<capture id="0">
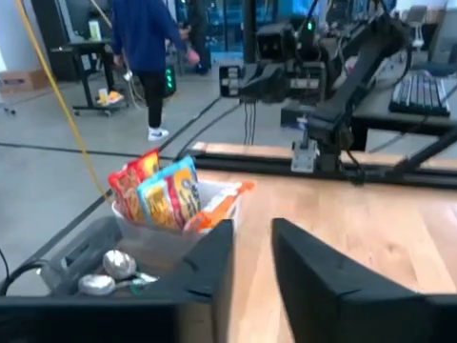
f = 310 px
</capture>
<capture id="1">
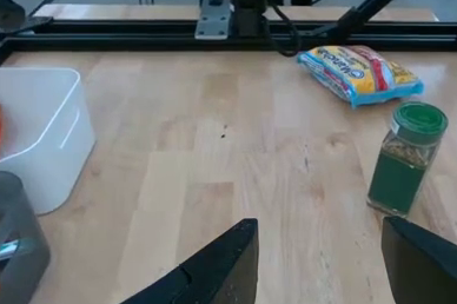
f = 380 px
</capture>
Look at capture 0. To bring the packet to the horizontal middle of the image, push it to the right.
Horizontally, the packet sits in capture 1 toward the right.
